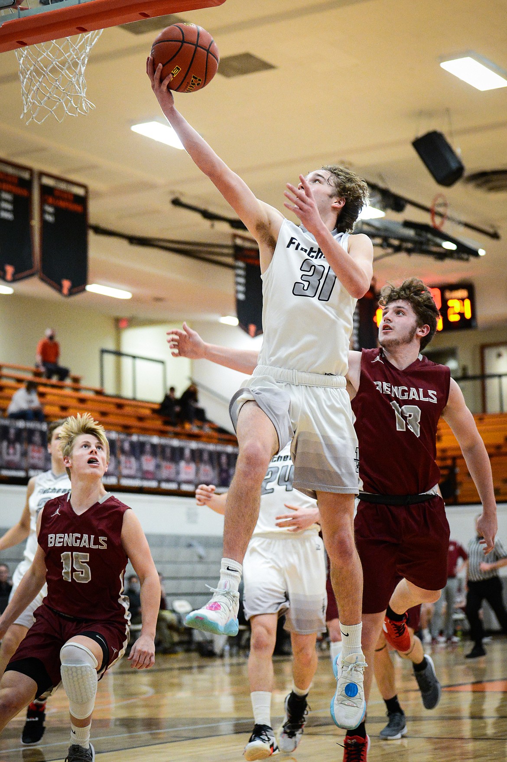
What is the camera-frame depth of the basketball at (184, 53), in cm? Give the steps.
Opposite edges: (184, 23), (184, 92)
Physical span across the view ≈ 28.5 cm
Apparent span = 92 - 23 = 69 px
Focal length ≈ 920 px
Depth = focal length * physical span / apparent span = 920 * 28.5 / 69 = 380.0 cm
